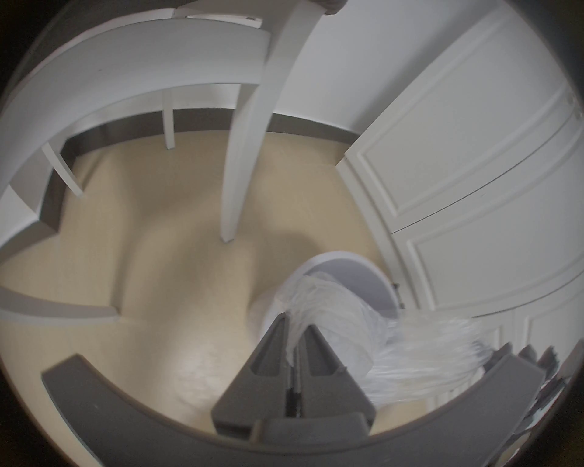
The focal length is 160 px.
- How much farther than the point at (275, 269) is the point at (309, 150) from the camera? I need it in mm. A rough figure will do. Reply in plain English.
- The distance from the camera to the point at (309, 150) exceeds that to the point at (275, 269) by 260 mm.
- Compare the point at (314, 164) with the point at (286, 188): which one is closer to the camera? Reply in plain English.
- For the point at (314, 164) versus the point at (286, 188), closer to the camera is the point at (286, 188).
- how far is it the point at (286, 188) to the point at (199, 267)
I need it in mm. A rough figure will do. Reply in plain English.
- The 3D distance between the point at (286, 188) and the point at (199, 267) comes to 358 mm.
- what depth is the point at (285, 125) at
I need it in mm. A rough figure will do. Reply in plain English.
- In this image, the depth of the point at (285, 125) is roughly 624 mm.
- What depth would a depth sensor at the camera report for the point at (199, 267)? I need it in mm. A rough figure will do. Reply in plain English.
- The point at (199, 267) appears at a camera distance of 327 mm.
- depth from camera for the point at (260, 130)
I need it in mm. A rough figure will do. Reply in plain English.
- From the lens, the point at (260, 130) is about 129 mm away.
